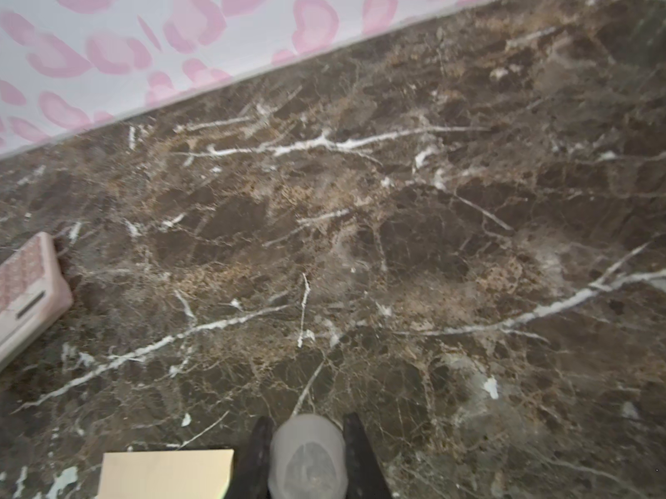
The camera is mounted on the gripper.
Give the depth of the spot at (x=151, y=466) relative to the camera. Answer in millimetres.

The camera is 196 millimetres from the spot at (x=151, y=466).

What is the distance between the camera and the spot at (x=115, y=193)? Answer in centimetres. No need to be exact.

31 centimetres, roughly.

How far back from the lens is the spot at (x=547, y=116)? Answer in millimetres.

That's 252 millimetres.

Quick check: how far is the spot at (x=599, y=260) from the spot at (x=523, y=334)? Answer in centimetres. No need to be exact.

My estimate is 7 centimetres.

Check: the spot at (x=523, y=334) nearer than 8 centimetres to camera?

no

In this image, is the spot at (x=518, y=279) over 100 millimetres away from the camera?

yes

